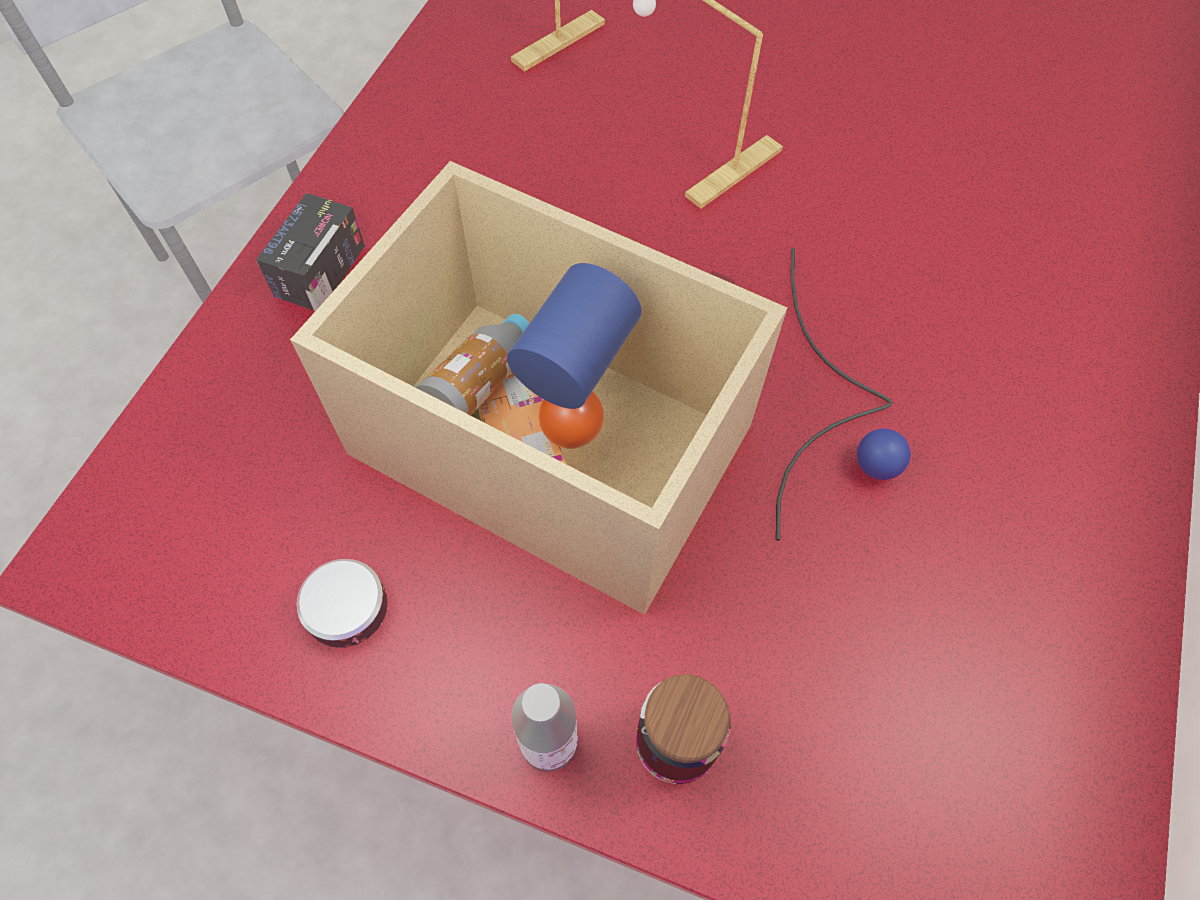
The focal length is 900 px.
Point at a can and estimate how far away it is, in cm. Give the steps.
Location: (342, 603)
Opposite edges: (311, 634), (373, 572)
Size in the image = √((373 - 311)² + (634 - 572)²) = 88 px
True size ≈ 8.3 cm
Depth = focal length · true size / size in the image = 900 · 8.3 / 88 = 84.9 cm
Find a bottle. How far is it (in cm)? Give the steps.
Location: (475, 366)
Opposite edges: (461, 344), (499, 384)
Size in the image = √((499 - 461)² + (384 - 344)²) = 55 px
True size ≈ 5.5 cm
Depth = focal length · true size / size in the image = 900 · 5.5 / 55 = 90.0 cm
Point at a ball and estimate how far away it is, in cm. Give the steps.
Location: (883, 454)
Opposite edges: (857, 454), (910, 454)
Size in the image = 910 - 857 = 53 px
True size ≈ 5.5 cm
Depth = focal length · true size / size in the image = 900 · 5.5 / 53 = 93.4 cm
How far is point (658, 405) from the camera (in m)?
1.048
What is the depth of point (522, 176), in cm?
122.3
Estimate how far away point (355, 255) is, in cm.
114.5
